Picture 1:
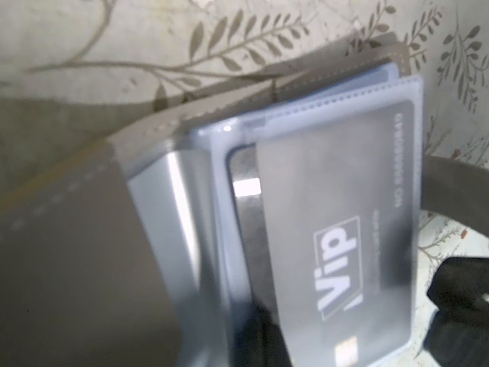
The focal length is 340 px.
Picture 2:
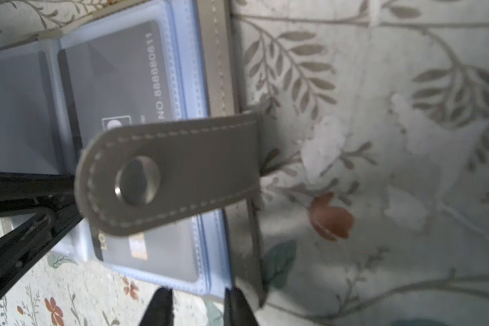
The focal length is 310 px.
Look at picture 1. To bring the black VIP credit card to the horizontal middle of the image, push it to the left.
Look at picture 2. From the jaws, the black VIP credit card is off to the left as seen in the photo.
